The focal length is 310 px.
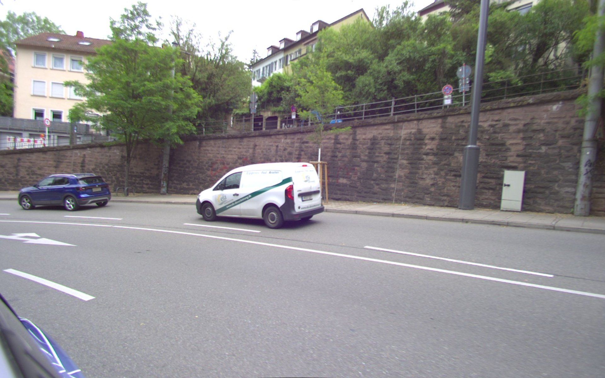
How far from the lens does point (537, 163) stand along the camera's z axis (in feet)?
36.0

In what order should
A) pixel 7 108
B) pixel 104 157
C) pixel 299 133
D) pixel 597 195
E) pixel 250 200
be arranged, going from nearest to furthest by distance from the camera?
pixel 250 200
pixel 597 195
pixel 299 133
pixel 104 157
pixel 7 108

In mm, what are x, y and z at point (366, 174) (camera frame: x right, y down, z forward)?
(3286, -646, 14966)

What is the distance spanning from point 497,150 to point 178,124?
15.6 m

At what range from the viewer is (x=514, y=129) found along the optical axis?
37.8ft

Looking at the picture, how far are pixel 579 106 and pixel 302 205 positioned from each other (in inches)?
389

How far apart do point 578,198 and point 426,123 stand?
19.0ft

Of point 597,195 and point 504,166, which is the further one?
point 504,166

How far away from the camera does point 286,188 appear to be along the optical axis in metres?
8.40

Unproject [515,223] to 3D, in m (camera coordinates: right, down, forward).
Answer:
(5.67, 0.90, 8.20)

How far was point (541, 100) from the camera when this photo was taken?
11.1 meters

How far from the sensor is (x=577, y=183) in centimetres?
1018

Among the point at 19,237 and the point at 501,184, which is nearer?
the point at 19,237

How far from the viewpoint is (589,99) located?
31.2 ft

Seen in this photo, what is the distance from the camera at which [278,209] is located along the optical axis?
8.52 metres

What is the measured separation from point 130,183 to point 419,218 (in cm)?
1915

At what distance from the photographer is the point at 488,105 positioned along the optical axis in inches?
478

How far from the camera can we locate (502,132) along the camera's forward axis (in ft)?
38.7

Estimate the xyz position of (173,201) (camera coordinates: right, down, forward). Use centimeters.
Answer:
(-631, 64, 1592)

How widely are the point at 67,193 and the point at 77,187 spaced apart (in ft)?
1.68

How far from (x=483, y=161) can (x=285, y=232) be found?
8658 mm

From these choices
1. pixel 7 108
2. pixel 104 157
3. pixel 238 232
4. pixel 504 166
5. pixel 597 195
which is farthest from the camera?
pixel 7 108

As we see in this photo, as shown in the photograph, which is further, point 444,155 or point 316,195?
point 444,155
